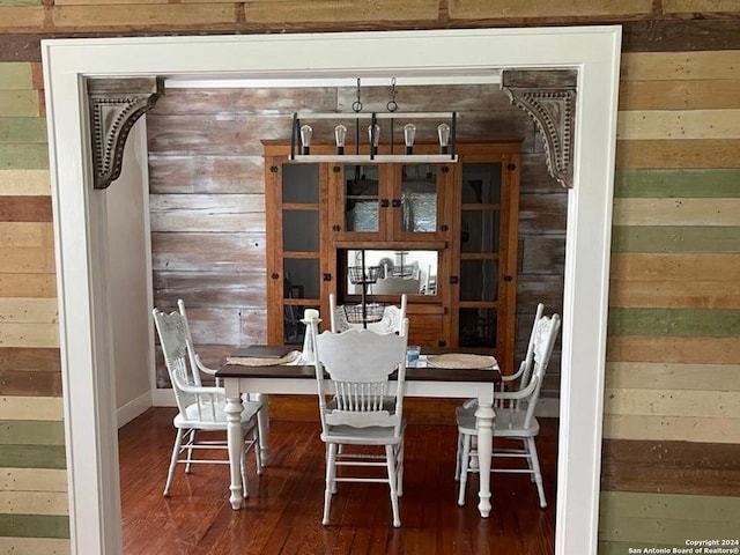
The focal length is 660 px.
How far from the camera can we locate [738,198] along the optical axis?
1.87m

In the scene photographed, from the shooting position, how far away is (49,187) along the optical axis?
2066mm

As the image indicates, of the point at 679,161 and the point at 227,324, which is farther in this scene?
the point at 227,324

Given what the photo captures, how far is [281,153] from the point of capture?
4.43 m

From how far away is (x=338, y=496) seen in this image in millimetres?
3434

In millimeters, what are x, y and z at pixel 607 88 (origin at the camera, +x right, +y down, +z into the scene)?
(662, -526, 1845)

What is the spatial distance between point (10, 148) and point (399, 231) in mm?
2743

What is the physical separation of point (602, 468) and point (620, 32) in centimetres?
126

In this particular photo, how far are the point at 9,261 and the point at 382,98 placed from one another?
305cm

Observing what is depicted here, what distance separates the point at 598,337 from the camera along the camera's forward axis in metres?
1.92

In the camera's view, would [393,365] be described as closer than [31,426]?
No

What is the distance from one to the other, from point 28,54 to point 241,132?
2749mm

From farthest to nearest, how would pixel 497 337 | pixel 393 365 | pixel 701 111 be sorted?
pixel 497 337, pixel 393 365, pixel 701 111

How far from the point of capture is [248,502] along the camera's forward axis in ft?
11.0

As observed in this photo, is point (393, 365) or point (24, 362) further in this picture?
point (393, 365)

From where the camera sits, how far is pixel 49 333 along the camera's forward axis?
2121 millimetres

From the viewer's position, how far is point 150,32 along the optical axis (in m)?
1.96

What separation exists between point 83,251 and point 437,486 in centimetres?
231

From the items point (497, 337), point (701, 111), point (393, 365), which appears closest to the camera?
point (701, 111)

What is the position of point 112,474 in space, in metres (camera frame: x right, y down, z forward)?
(-0.85, 0.65, 2.19)

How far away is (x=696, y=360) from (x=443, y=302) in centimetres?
260

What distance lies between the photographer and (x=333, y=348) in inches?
117

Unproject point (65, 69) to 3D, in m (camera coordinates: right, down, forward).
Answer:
(-0.92, -0.62, 1.99)
